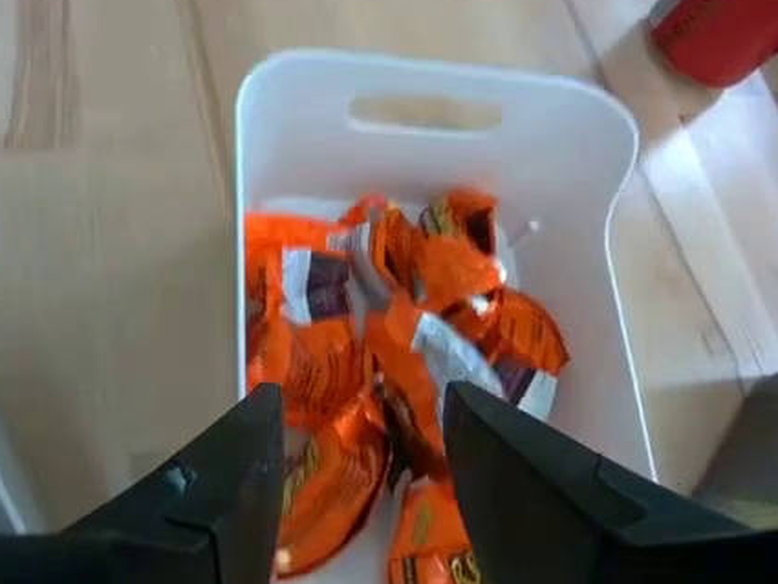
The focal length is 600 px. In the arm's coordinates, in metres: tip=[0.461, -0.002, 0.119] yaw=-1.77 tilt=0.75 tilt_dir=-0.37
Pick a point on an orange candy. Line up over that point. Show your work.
Orange candy: pixel (409, 354)
Spot straight below the gripper: (309, 474)
Error right in the image ≈ 0.028 m
Error up in the image ≈ 0.035 m
Image right, in the arm's axes = (cos(yaw), sin(yaw)) = (cos(-1.77), sin(-1.77)) = (-0.198, -0.980)
Image up, in the arm's axes = (-sin(yaw), cos(yaw)) = (0.980, -0.198)
Move = error right × image right + error up × image up = 0.028 × (-0.198, -0.980) + 0.035 × (0.980, -0.198) = (0.029, -0.034) m
Goal = tip + move = (0.461, -0.002) + (0.029, -0.034) = (0.490, -0.036) m
Length of the move = √(0.029² + (-0.034)²) = 0.045 m
Already lined up (within 0.02 m)? 0.045 ≥ 0.02, so no
